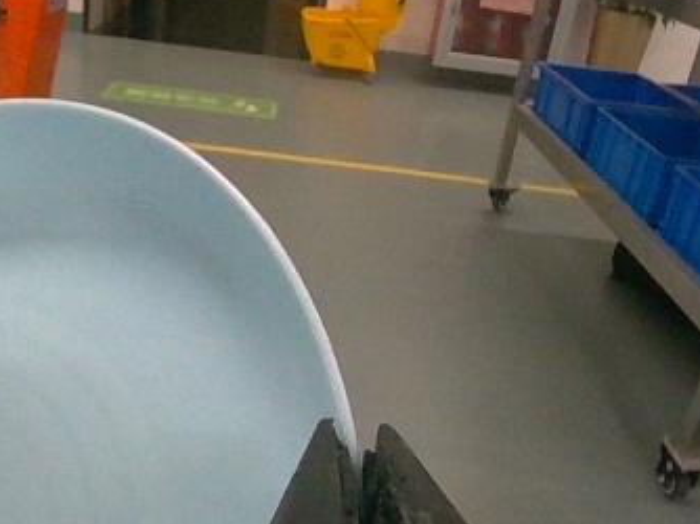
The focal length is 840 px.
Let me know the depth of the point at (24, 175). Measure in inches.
About 6.2 inches

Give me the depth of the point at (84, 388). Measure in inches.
About 5.7 inches

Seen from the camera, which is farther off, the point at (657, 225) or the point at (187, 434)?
The point at (657, 225)

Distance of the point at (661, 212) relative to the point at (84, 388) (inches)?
About 80.7 inches

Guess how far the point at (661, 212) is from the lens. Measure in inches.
About 80.3 inches

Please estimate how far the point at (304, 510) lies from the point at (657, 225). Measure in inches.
About 82.6 inches

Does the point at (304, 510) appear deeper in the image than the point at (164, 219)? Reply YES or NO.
NO

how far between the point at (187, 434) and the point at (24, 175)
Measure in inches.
About 2.5 inches

